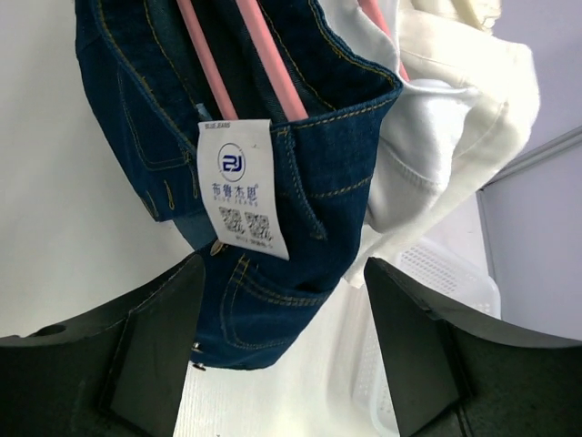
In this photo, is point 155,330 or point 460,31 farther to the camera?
point 460,31

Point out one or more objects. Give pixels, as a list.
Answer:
- hanger [264, 55]
- white label [241, 186]

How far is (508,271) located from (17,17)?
1.19 meters

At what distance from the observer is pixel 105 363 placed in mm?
70

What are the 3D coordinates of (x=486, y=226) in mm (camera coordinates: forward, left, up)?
(986, -542, -12)

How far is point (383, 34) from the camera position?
0.24 meters

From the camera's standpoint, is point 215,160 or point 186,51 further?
point 186,51

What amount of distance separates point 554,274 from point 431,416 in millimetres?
961

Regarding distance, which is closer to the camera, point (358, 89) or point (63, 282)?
point (358, 89)

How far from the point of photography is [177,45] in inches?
8.85

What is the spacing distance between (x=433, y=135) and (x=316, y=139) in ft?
0.28

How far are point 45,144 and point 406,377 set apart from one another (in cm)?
60.6

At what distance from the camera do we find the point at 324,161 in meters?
0.17

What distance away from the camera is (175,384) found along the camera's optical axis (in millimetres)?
113

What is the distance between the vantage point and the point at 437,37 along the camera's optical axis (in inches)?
11.58

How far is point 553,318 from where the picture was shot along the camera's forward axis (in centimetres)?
81.8

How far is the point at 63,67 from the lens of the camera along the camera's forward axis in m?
0.58

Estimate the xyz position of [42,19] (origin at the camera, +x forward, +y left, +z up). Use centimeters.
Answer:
(59.3, 42.2, 34.1)
